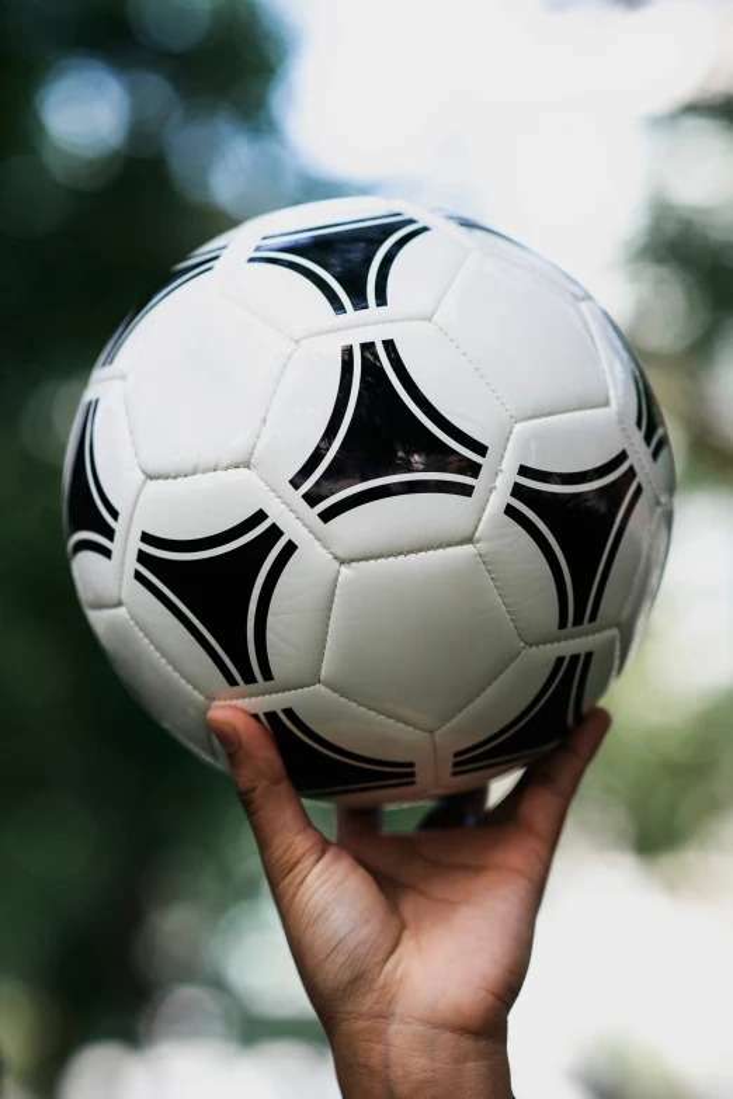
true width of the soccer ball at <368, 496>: 215 millimetres
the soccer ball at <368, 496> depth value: 527 millimetres
